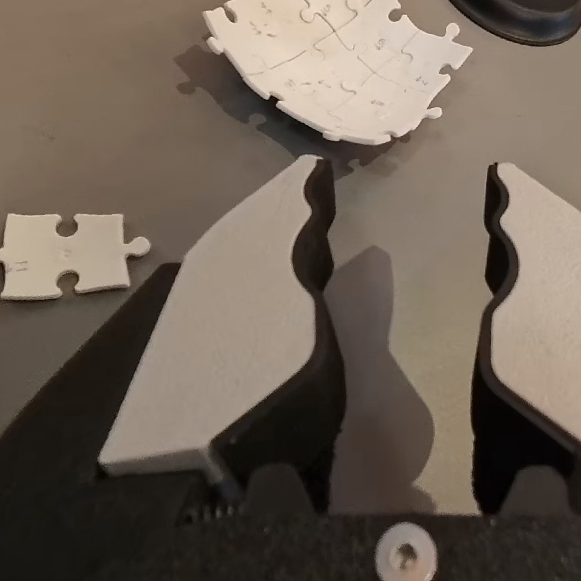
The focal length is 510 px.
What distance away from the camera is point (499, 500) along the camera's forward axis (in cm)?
15.5

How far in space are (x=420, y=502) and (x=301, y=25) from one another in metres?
0.175

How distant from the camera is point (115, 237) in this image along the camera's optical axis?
0.548 feet

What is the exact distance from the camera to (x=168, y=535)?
5.9cm

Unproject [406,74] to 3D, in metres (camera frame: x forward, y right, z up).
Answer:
(0.190, 0.047, 0.087)

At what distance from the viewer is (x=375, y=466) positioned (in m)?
0.156

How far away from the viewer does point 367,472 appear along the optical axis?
0.511ft

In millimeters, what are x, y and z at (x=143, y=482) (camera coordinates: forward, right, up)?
(69, -15, -21)

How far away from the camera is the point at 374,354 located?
0.543 feet

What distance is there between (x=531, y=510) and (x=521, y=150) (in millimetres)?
180

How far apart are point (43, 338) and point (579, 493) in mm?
140

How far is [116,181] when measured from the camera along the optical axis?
0.175m

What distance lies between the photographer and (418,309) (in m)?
0.171

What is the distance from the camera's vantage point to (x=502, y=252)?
0.298 ft

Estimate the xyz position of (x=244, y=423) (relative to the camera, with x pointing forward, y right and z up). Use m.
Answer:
(0.071, -0.004, -0.016)
